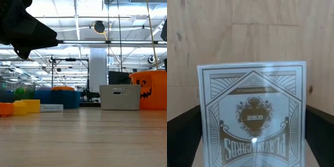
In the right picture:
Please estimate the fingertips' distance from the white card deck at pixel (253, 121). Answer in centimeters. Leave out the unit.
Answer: 1.7
